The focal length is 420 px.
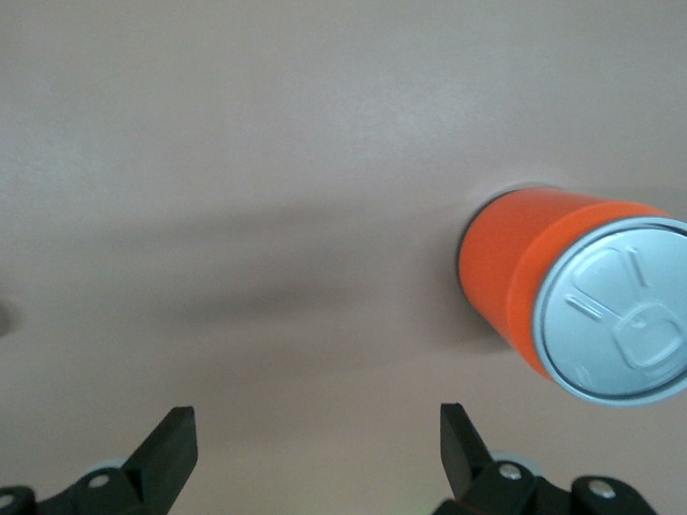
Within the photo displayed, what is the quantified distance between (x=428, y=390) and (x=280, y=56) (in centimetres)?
46.9

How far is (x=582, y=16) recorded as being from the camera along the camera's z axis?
465 millimetres

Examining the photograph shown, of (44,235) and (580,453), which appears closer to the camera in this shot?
(44,235)

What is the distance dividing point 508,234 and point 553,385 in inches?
11.63

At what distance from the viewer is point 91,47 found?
0.470 metres

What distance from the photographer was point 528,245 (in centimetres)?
36.6

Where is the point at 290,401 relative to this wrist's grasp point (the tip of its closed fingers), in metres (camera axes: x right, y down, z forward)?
(-0.067, 0.141, 0.419)

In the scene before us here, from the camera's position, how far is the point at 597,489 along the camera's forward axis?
96 millimetres

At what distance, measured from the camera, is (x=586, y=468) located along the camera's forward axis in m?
0.612

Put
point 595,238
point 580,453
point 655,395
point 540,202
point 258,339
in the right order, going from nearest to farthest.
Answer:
point 595,238 → point 655,395 → point 540,202 → point 258,339 → point 580,453

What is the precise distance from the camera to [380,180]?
0.509m

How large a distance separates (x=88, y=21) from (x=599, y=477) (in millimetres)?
599

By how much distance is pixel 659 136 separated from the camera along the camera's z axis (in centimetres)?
49.6

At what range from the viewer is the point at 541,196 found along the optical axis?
435 millimetres

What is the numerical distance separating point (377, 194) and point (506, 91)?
0.629 ft

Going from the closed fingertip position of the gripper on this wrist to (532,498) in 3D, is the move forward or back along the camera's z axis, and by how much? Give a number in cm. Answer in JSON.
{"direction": "back", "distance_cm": 6.6}

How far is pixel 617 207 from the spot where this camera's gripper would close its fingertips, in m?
0.310

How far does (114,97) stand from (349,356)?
434 mm

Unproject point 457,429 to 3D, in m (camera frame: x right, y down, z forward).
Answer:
(0.035, 0.054, 0.130)

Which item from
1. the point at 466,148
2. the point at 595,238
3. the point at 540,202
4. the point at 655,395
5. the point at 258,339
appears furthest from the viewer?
the point at 258,339

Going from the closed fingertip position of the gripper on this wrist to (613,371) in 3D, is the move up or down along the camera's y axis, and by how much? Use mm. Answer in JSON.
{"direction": "down", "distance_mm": 36}

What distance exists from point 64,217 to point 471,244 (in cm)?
50.2

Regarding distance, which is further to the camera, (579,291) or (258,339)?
(258,339)

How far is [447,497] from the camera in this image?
24.55 inches

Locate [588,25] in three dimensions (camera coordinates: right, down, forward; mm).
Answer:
(276, -266, 467)

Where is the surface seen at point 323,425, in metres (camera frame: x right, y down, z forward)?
(-0.032, 0.238, 0.592)

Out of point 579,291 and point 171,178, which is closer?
point 579,291
